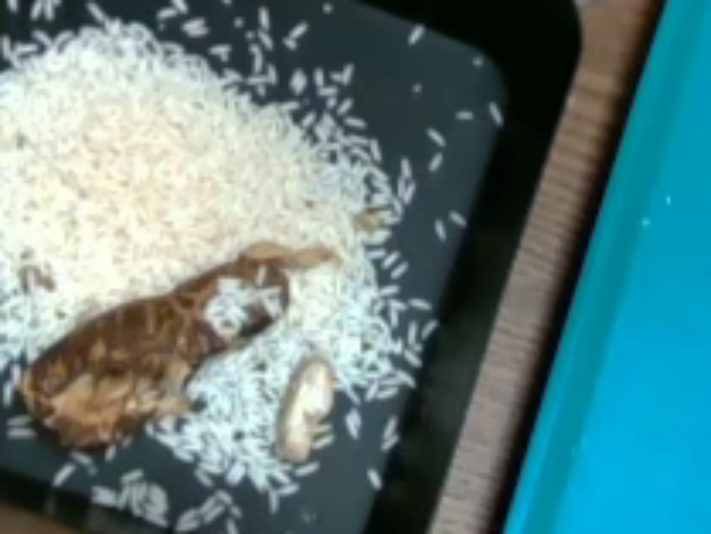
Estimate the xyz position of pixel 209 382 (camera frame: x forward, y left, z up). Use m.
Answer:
(0.301, 0.040, -0.032)

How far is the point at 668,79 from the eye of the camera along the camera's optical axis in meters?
0.342

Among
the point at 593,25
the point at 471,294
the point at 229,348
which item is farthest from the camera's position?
the point at 593,25

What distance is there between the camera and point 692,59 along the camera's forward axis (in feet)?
1.152

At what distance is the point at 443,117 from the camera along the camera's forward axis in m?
0.334

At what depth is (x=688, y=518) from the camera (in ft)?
1.017

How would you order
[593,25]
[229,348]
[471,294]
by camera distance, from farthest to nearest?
[593,25] > [471,294] > [229,348]

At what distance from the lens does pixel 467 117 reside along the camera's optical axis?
1.099ft

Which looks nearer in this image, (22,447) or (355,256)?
(22,447)

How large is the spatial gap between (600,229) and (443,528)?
97mm

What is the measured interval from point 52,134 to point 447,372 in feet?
0.423

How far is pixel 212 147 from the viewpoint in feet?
1.051

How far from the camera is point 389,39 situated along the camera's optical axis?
338 millimetres

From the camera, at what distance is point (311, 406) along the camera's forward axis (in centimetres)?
30.2

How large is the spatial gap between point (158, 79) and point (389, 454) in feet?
0.414

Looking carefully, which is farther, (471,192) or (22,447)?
(471,192)

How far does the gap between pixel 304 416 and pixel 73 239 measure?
8.0cm

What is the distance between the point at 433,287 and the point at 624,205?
2.46 inches

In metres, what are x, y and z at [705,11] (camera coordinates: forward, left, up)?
(0.357, -0.113, 0.081)

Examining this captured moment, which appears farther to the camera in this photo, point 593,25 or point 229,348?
point 593,25

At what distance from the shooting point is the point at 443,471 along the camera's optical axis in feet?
0.927

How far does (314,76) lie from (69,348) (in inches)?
4.29

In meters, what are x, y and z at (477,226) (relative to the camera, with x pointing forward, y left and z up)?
(0.321, -0.036, 0.011)
